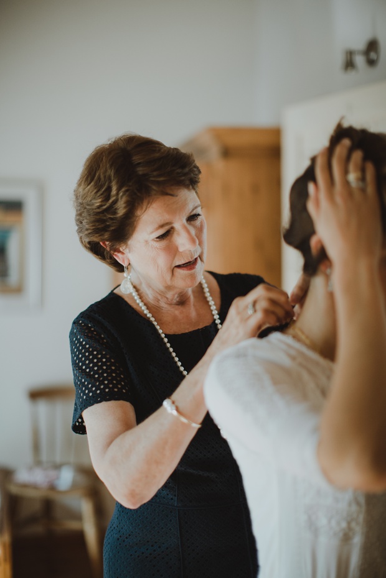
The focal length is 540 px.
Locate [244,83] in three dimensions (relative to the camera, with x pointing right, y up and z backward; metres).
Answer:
(0.38, 1.54, -4.02)

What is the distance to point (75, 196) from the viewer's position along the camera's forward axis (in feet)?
4.07

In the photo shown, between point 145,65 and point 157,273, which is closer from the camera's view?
point 157,273

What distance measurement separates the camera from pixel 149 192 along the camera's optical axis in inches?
44.9

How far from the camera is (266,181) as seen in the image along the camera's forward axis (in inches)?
119

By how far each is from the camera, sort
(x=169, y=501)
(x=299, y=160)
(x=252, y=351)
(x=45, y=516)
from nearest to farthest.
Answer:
1. (x=252, y=351)
2. (x=169, y=501)
3. (x=299, y=160)
4. (x=45, y=516)

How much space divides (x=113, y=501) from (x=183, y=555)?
2.84 m

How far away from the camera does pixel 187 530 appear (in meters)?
1.13

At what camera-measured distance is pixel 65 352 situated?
3820 mm

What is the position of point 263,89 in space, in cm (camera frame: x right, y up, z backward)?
(52, 148, -397)

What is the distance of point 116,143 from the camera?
1167 mm

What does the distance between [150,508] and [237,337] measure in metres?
0.51

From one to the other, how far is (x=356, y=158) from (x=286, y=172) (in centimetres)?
226

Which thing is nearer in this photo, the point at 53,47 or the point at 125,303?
the point at 125,303

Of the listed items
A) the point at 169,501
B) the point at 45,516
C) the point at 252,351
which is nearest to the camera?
the point at 252,351

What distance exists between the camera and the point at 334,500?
71cm

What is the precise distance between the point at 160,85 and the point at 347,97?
5.51 feet

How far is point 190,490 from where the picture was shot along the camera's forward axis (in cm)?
113

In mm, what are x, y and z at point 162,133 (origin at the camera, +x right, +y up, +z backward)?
(-224, 1132, -3910)

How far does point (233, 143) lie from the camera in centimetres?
288

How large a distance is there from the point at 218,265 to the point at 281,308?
2053mm

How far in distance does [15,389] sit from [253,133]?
235 cm

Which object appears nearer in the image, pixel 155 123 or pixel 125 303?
pixel 125 303
